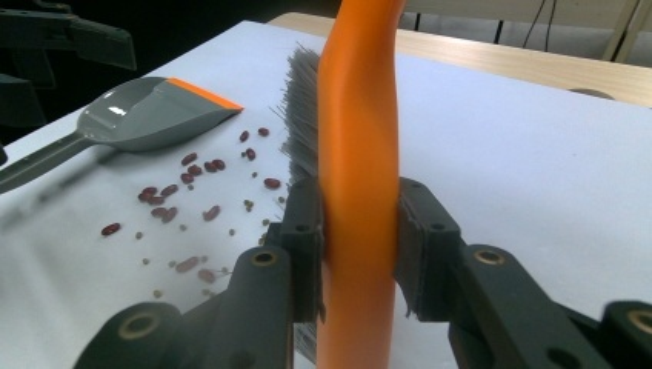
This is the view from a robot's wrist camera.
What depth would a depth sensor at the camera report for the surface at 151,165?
35 cm
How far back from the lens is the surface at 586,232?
21 cm
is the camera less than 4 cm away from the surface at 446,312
no
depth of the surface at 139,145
36 cm
